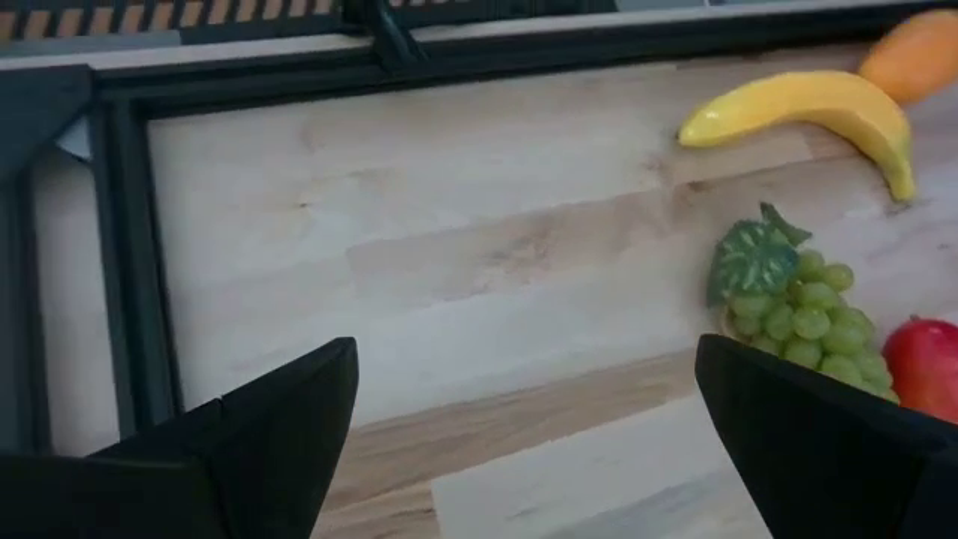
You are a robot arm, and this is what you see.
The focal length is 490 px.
**Question:** Would a rule saying the gripper must be to the right of the banana, in the camera's view, be satisfied?
**Answer:** no

**Question:** Sorting detections by x descending, would the banana come after or before an object sitting exactly at the image centre?
**Answer:** before

**Question:** Would a rule saying the gripper must be to the right of the orange fruit @ (909,66), in the camera's view, be satisfied?
**Answer:** no

